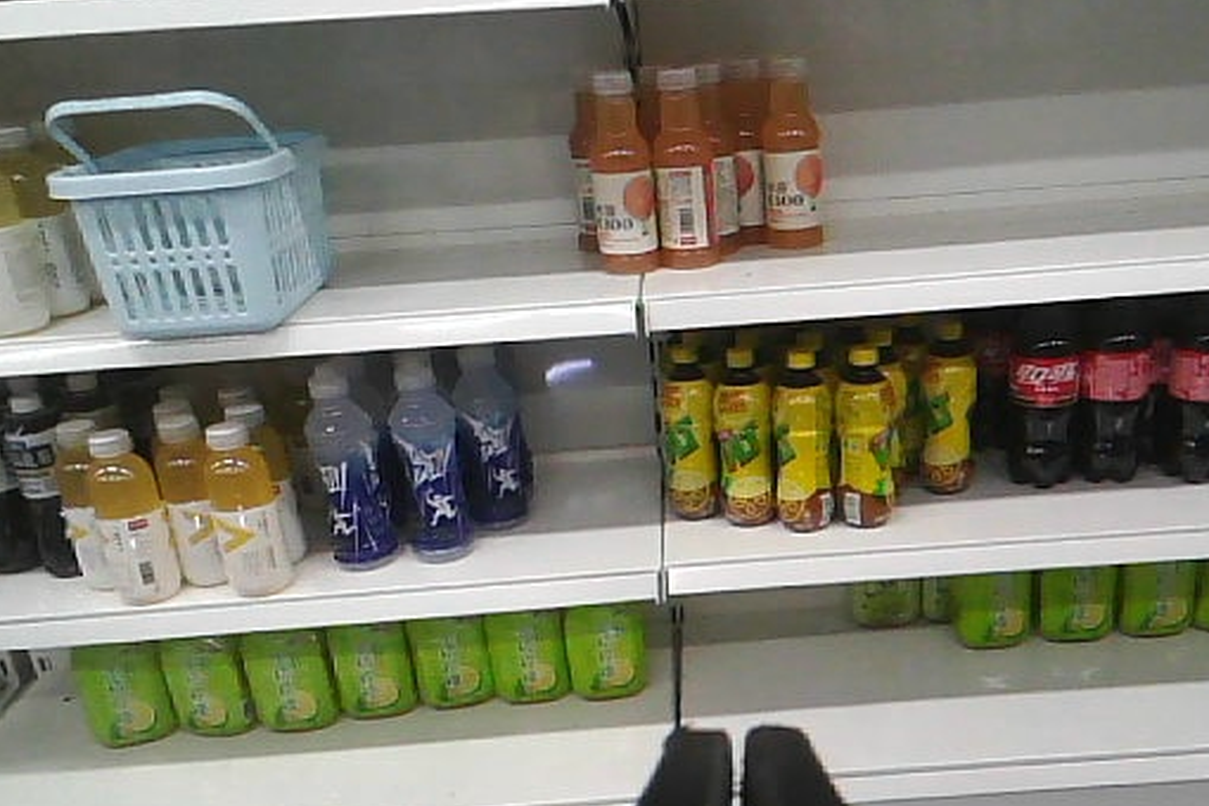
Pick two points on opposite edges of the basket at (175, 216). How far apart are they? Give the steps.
Real span ≈ 24.1 cm
Edge pixels: (77, 224), (323, 204)
Apparent span = √((323 − 77)² + (224 − 204)²) = 247 px
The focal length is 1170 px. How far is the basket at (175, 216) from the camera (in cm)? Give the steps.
Distance from the camera = focal length × real span ÷ apparent span = 1170 × 24.1 ÷ 247 = 114.2 cm
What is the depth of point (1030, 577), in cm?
151.4
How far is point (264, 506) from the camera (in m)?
1.234
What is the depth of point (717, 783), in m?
0.102
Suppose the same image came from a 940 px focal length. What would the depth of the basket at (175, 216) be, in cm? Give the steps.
Distance from the camera = focal length × real span ÷ apparent span = 940 × 24.1 ÷ 247 = 91.7 cm
